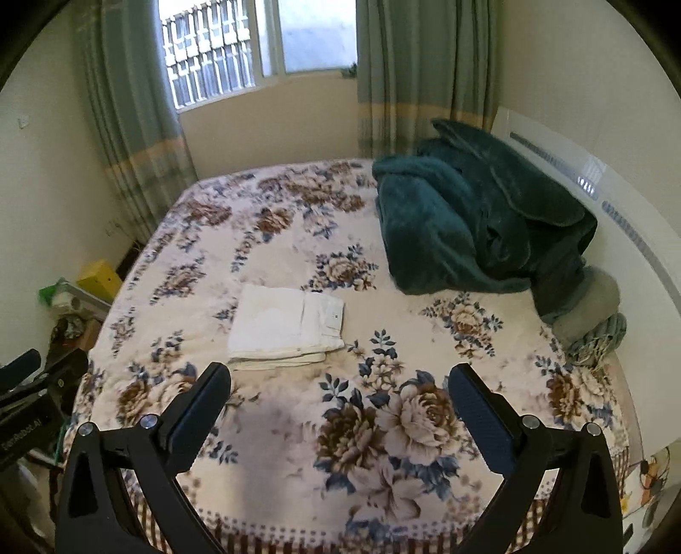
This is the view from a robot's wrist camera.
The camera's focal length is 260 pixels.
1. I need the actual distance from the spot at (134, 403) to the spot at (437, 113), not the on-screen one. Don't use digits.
one hundred sixty-seven centimetres
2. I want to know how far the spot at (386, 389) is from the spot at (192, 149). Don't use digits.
one hundred fifty-seven centimetres
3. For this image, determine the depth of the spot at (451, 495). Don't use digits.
thirty-one centimetres
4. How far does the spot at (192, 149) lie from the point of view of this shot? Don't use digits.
one hundred twenty-one centimetres
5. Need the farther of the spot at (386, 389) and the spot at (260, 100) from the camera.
the spot at (260, 100)
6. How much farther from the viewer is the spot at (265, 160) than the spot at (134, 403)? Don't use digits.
ninety centimetres
